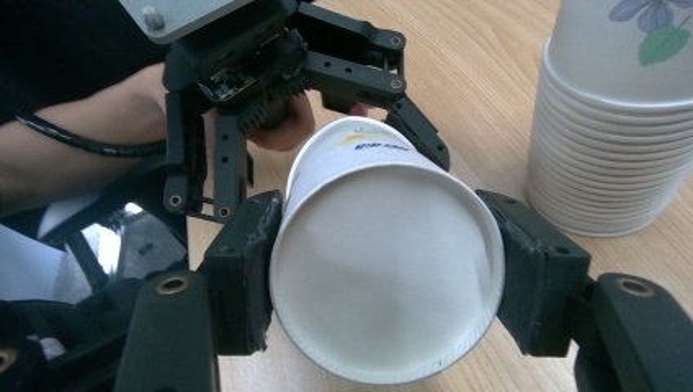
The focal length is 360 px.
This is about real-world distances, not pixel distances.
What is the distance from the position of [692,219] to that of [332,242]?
22.5cm

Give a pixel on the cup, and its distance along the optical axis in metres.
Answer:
(384, 270), 0.075 metres

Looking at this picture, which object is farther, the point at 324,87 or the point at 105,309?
the point at 105,309

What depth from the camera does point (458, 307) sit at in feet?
0.26

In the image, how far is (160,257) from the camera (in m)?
1.22

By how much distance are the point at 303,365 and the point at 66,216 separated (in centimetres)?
39.7

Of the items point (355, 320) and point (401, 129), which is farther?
point (401, 129)

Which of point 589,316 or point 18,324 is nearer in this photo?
point 589,316

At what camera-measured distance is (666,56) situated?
0.383 ft

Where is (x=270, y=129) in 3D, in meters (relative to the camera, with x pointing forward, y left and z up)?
(0.217, 0.046, 0.040)

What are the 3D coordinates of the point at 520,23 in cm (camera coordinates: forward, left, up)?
(33.0, -16.3, 16.1)

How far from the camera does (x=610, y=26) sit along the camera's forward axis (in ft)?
0.39

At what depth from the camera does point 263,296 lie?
0.253 ft

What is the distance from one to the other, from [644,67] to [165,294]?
0.16 metres

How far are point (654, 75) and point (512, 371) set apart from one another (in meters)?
0.14

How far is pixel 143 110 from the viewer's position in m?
0.25

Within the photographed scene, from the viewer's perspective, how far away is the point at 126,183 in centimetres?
43.0

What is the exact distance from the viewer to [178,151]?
157 millimetres
